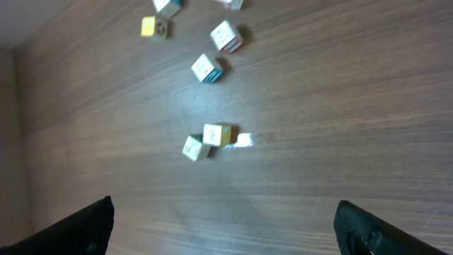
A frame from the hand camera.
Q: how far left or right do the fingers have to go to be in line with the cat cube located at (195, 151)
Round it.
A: Left: 5 centimetres
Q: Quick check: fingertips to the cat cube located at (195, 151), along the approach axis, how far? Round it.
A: 23 centimetres
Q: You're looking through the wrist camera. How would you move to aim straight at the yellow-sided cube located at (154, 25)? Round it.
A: Left: 12 centimetres and up: 7 centimetres
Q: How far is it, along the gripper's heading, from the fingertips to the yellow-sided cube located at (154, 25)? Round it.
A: 35 centimetres
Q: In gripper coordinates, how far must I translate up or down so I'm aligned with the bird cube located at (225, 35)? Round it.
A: Up: 5 centimetres
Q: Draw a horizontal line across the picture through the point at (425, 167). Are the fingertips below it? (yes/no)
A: Yes
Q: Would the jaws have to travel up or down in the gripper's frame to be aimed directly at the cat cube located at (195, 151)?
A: Down
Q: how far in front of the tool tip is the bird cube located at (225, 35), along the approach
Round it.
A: 27 centimetres
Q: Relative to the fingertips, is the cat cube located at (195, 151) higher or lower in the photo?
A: Higher
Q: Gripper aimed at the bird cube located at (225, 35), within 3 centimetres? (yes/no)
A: No
